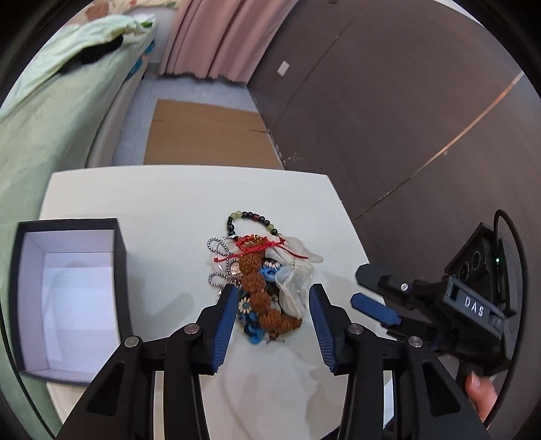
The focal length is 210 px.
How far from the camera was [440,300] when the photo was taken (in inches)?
3.76

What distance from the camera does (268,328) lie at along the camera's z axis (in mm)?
168

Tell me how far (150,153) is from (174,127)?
0.236m

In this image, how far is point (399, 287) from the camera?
0.412 feet

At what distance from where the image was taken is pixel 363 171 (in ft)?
2.219

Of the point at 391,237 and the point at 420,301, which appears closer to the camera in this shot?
the point at 420,301

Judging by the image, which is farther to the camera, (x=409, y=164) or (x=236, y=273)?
(x=409, y=164)

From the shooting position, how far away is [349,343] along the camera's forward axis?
67mm

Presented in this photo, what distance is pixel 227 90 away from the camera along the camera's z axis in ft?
4.150

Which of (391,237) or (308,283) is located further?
(391,237)

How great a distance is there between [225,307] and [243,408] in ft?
0.475

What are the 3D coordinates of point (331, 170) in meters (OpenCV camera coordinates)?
(0.244, -0.268, 0.804)

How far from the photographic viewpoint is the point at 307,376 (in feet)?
0.620

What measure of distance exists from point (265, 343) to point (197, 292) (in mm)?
85

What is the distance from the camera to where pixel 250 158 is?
98.9cm

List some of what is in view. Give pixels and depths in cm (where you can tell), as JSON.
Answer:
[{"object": "dark wall", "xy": [405, 118], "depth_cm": 49.8}, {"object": "brown knobbly bracelet", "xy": [255, 288]}, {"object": "open black box", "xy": [68, 298]}, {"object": "white table", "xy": [152, 203], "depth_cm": 20.0}, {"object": "silver chain", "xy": [228, 267]}]

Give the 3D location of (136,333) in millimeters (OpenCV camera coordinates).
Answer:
(-118, 85, 139)

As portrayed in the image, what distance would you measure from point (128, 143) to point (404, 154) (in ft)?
3.576
